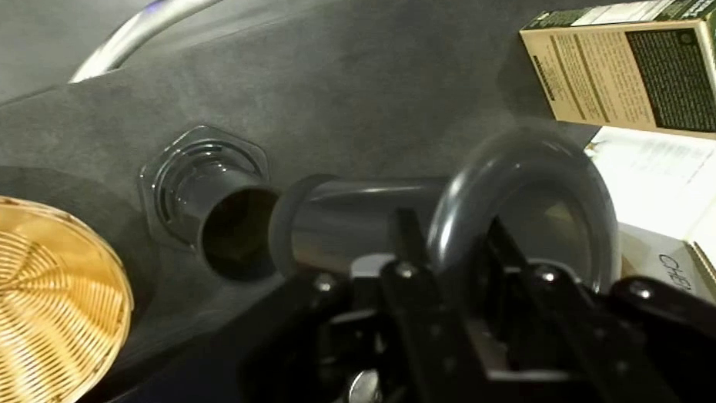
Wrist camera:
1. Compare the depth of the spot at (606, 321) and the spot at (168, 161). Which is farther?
Farther: the spot at (168, 161)
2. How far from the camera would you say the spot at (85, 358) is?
The spot at (85, 358) sits about 375 mm away.
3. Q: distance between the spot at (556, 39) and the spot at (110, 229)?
397 mm or so.
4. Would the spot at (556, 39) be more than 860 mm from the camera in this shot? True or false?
False.
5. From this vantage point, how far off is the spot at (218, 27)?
1127 mm from the camera.
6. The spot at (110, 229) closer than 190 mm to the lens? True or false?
False.
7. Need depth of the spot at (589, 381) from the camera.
Looks like 88 mm.
